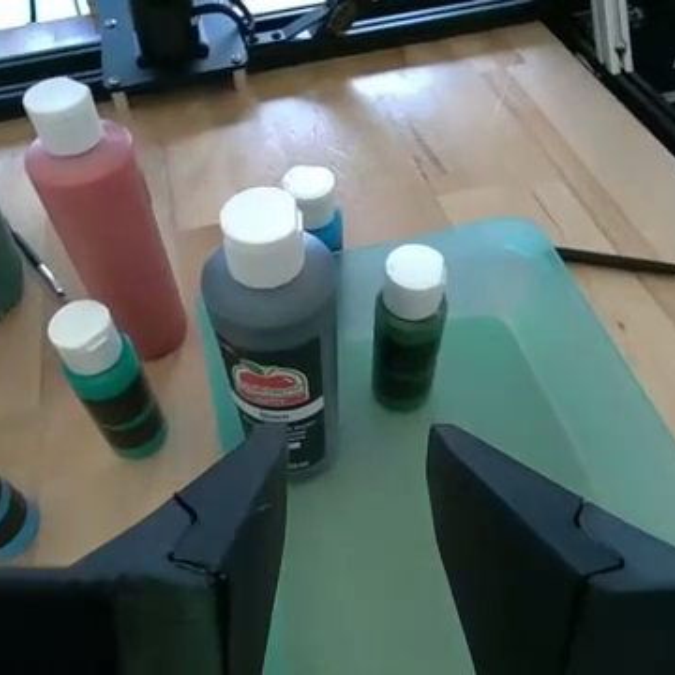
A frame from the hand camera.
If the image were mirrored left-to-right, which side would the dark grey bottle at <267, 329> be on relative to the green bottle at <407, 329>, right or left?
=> right
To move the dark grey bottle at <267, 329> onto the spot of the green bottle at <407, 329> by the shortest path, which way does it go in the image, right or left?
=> right
